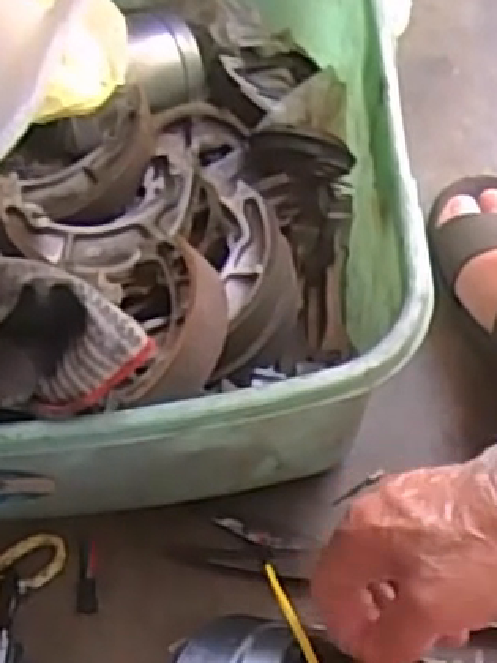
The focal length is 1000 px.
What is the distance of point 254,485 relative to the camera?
574 mm

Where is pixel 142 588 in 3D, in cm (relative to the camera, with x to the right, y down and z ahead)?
(-6.2, 15.0, 57.1)

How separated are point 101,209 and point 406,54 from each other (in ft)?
1.168

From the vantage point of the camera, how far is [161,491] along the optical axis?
0.563 m

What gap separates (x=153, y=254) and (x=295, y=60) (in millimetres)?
240

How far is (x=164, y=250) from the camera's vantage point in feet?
1.687

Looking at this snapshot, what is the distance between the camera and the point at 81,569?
57.8 cm

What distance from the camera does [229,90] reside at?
25.12 inches

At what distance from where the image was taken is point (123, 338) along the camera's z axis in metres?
0.431

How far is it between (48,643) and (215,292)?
22.6 centimetres

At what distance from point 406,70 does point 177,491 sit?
40.4cm

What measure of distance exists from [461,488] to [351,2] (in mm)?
359

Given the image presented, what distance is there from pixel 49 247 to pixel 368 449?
23.2 centimetres

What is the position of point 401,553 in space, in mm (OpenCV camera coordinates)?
(62, 89, 392)

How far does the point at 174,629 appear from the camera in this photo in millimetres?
560

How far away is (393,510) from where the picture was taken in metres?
0.399

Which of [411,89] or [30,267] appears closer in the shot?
[30,267]

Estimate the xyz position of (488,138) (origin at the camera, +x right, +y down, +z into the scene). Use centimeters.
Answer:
(17.6, -13.9, 75.5)

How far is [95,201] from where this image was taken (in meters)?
0.544
